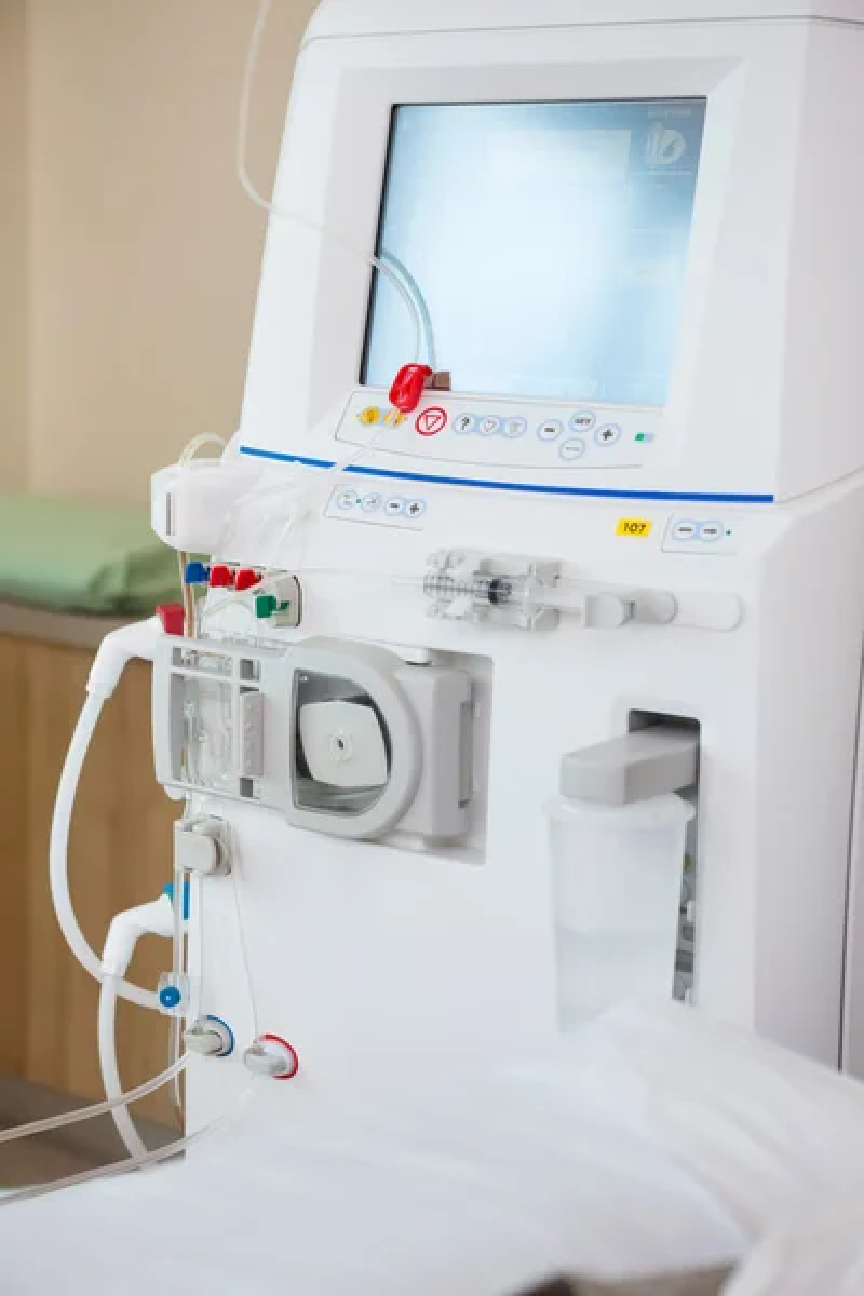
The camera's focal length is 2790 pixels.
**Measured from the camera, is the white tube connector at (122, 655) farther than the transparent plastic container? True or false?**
true

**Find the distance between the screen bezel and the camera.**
1.64m

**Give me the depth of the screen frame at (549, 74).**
1.62m

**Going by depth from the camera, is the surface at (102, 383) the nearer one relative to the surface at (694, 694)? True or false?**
false

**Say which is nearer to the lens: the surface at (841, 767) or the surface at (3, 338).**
the surface at (841, 767)

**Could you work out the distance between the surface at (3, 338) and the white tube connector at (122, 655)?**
0.65m

